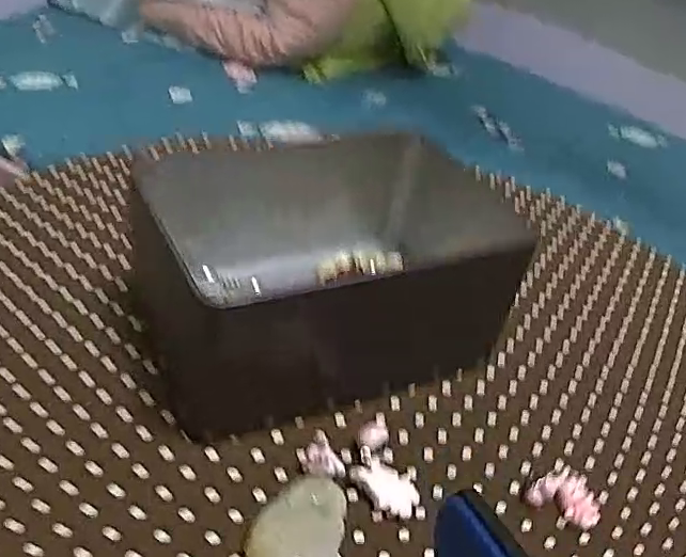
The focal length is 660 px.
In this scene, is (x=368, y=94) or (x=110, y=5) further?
(x=110, y=5)

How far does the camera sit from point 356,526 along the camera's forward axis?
215mm

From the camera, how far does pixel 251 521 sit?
0.682ft

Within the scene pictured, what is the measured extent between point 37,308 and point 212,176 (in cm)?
9.7

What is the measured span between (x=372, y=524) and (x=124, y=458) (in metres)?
0.09

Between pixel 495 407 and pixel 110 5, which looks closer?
pixel 495 407

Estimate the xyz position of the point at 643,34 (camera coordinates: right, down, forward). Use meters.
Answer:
(0.783, -0.593, 1.438)

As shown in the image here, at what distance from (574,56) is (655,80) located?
224 millimetres

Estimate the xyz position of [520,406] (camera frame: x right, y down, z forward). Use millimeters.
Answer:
(80, 54, 278)

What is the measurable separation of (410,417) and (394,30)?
1.20 meters

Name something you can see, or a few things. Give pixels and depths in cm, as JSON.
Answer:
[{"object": "dark box", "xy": [324, 306], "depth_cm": 21.3}, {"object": "pale green stone pendant", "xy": [297, 538], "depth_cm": 19.7}, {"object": "pink charms", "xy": [372, 472], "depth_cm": 22.5}]

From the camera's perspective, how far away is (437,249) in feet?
1.04

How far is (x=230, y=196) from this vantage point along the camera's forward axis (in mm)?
282

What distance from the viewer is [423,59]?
4.565 feet

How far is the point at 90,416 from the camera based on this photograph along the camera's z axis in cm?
22.7

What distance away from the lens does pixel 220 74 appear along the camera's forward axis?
50.08 inches

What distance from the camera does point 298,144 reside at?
0.28 meters

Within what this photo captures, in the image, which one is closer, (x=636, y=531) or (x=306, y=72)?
(x=636, y=531)
